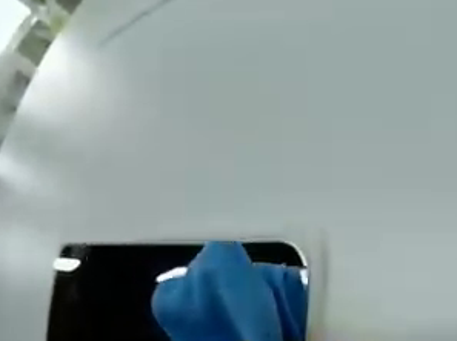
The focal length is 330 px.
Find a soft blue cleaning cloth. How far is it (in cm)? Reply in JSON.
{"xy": [231, 300], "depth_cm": 11.0}
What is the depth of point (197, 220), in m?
0.184
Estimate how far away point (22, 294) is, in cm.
28.9
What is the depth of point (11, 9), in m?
3.337
